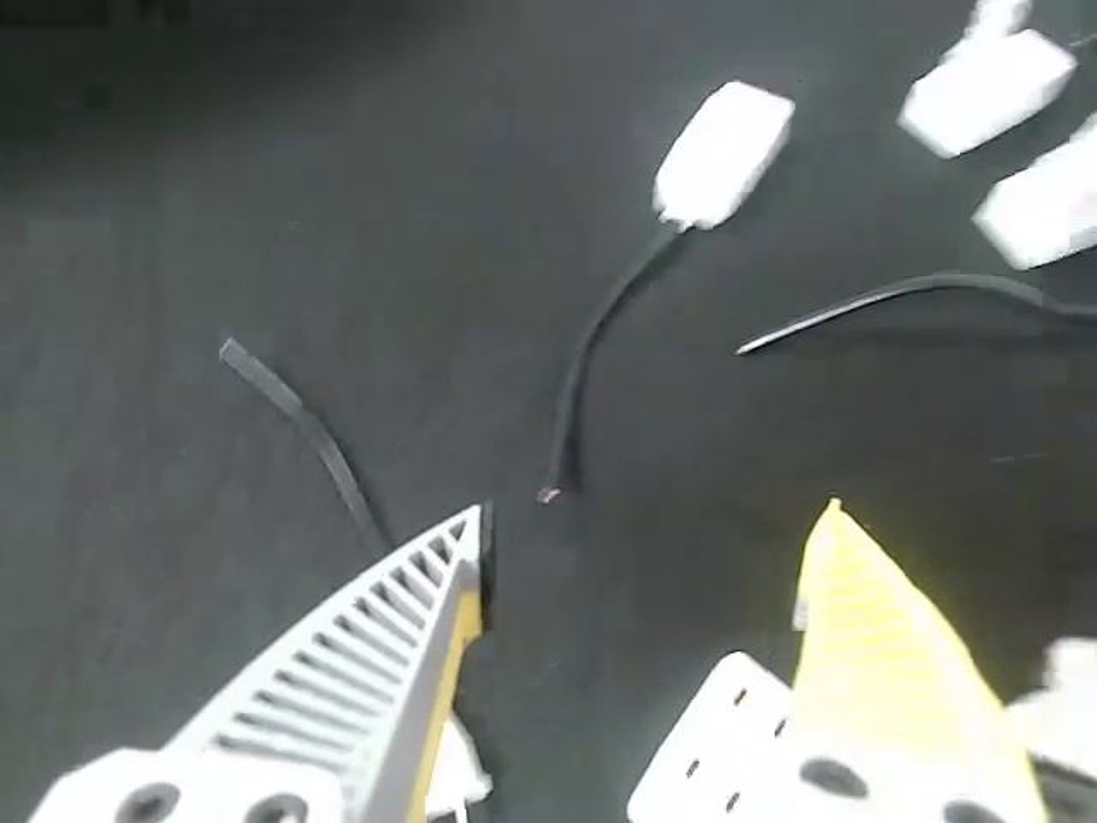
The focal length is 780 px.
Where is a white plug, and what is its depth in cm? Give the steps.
Location: (737, 132)
Edges: (682, 130), (756, 181)
Span in the image = √((756 - 682)² + (181 - 130)²) = 90 px
True span ≈ 3.7 cm
Distance from the camera = focal length × true span / span in the image = 780 × 3.7 / 90 = 32.1 cm
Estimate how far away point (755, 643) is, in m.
0.23
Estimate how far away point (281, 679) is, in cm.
9.1
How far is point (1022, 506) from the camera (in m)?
0.25
